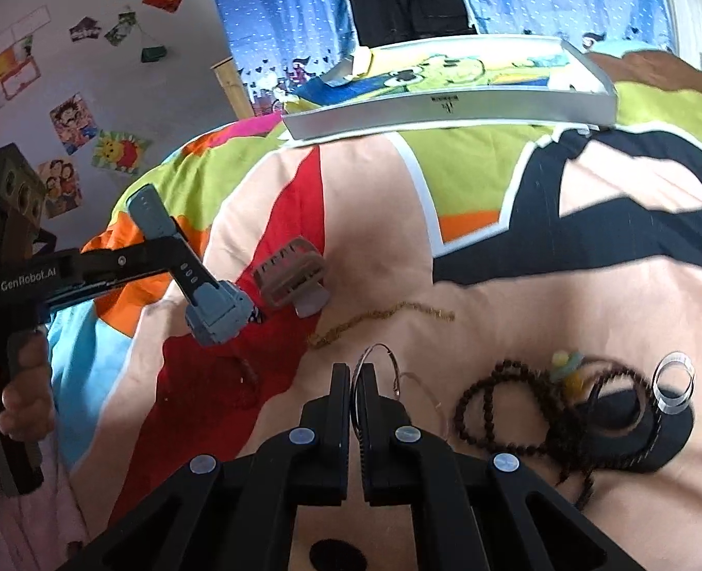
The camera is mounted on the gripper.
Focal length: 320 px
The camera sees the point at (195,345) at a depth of 0.240 m.
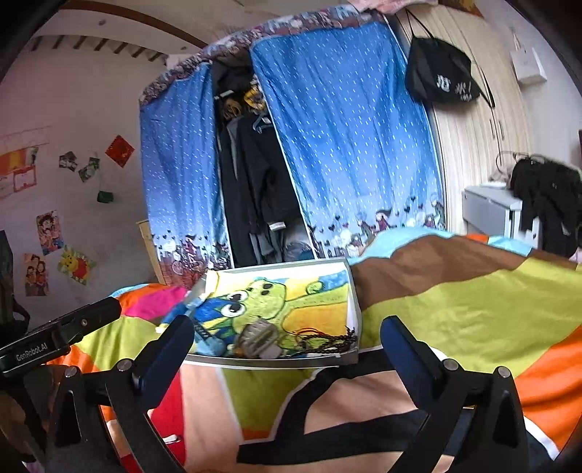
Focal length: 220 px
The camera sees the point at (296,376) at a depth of 0.285 m.
